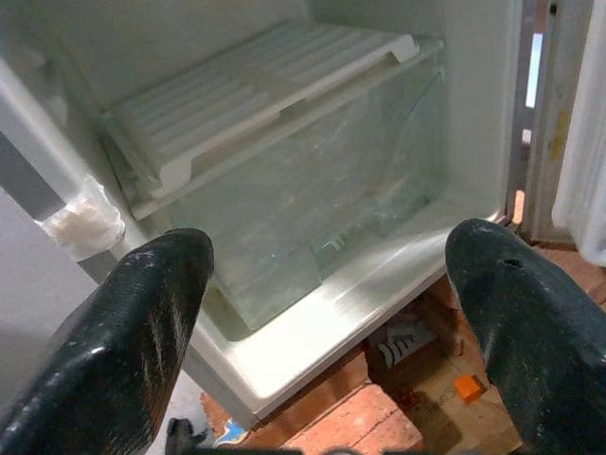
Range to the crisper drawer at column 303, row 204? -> 45.1 cm.
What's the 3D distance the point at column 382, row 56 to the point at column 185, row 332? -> 39.4 cm.
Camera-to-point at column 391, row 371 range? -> 66.4 cm.
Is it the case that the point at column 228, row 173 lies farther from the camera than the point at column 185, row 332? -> Yes.
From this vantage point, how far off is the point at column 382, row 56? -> 40.6 cm.
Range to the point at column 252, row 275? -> 45.5 cm.
